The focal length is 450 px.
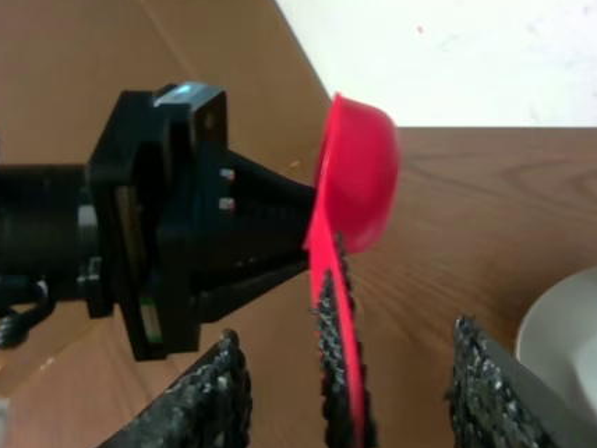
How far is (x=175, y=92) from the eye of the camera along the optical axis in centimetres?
21.5

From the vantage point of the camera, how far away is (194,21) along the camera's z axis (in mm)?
851

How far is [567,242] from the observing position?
39.3 cm

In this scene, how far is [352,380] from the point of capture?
87 millimetres

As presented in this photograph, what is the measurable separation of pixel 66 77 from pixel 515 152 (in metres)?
0.720

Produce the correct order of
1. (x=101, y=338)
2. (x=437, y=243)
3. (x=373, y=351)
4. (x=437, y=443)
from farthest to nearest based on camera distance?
(x=101, y=338) → (x=437, y=243) → (x=373, y=351) → (x=437, y=443)

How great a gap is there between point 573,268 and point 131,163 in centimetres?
36.7

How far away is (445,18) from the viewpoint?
1.926 ft

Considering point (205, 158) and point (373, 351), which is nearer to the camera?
point (205, 158)

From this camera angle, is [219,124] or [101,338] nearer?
[219,124]

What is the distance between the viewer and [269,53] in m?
0.923

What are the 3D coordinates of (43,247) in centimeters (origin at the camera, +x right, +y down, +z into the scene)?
(-8.6, 0.8, 16.1)

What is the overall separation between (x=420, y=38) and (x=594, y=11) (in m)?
0.262

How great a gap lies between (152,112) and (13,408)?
0.793m

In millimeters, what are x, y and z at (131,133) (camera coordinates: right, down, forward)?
(-56, -31, 157)

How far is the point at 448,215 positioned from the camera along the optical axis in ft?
1.735

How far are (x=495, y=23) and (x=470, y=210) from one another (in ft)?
0.769

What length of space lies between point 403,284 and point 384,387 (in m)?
0.125

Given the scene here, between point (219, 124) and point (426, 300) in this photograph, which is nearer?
point (219, 124)

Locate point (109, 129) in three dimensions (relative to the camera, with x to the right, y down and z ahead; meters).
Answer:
(-0.064, -0.032, 0.158)

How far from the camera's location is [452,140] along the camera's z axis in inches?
26.73

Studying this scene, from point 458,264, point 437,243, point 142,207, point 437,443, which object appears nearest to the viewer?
point 142,207

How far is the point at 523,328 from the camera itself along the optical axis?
248 millimetres
